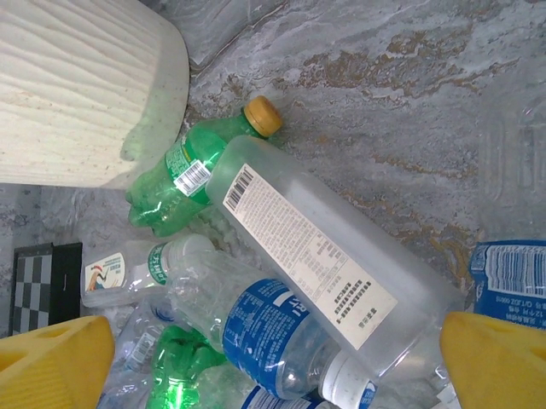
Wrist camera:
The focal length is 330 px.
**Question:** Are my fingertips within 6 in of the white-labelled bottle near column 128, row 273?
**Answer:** no

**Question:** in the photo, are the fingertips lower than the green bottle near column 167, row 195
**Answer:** Yes.

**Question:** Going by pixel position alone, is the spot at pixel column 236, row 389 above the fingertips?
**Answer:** No.

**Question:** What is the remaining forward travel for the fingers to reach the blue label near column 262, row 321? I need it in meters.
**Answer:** It's 0.078 m.

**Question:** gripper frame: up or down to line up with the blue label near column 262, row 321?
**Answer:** In the gripper's frame, pointing straight at the blue label near column 262, row 321 requires the gripper to move down.

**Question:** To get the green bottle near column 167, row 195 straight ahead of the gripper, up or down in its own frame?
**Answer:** For pointing at the green bottle near column 167, row 195, the required vertical shift in the tool frame is down.

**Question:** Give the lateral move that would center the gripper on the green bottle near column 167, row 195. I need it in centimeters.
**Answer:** Should be 8.9 cm to the left.

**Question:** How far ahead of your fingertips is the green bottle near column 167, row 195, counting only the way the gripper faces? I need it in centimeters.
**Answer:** 18.6 cm in the pointing direction.

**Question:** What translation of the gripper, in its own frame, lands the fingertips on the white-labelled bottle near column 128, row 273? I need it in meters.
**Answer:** Shift 0.134 m to the left, 0.115 m down and 0.180 m forward.

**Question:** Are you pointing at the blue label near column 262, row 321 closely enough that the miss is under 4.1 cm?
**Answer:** no

